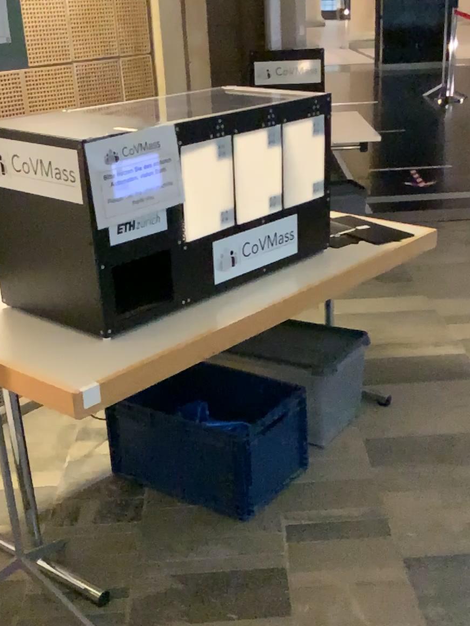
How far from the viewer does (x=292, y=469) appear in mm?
2937

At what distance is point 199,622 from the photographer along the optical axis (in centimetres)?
229

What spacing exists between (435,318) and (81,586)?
2.45m

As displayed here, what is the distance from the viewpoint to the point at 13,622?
7.58 feet

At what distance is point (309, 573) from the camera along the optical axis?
2467 millimetres

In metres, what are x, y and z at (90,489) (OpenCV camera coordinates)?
(-0.50, 0.61, 2.98)

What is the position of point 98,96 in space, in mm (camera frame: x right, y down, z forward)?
(-562, -896, 3621)

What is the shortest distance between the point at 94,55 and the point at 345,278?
1.54 m

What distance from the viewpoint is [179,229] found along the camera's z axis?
94.7 inches

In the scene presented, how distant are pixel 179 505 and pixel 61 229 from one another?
1.08m

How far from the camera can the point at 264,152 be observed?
2.61 meters

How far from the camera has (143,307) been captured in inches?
93.3

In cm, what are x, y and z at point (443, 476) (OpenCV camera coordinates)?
(71, 56, 290)

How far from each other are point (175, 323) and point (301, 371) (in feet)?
2.87

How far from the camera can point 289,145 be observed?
8.84 feet

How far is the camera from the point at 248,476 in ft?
8.90
